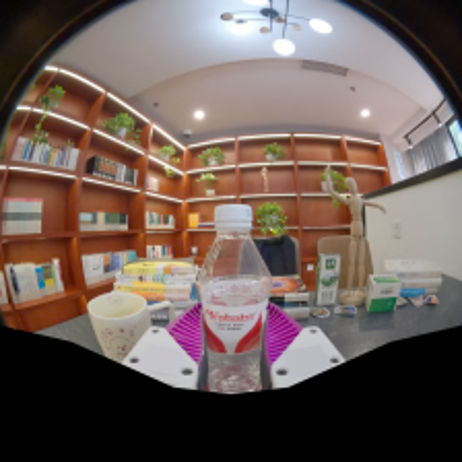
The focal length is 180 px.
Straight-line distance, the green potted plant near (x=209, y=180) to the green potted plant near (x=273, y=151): 0.958 meters.
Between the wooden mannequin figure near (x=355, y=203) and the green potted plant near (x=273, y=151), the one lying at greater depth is the green potted plant.
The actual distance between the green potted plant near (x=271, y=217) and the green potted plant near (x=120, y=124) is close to 1.992 meters.
